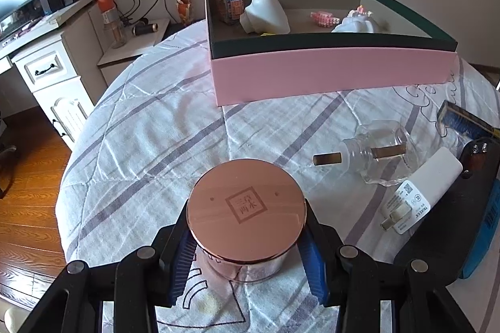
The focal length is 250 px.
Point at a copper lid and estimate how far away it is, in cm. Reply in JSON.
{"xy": [247, 207], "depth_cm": 9.2}
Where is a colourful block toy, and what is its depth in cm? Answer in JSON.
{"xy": [229, 0], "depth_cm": 29.1}
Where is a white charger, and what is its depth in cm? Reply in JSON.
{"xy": [418, 195], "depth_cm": 10.4}
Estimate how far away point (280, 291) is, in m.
0.109
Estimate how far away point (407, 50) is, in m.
0.191
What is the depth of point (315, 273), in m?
0.074
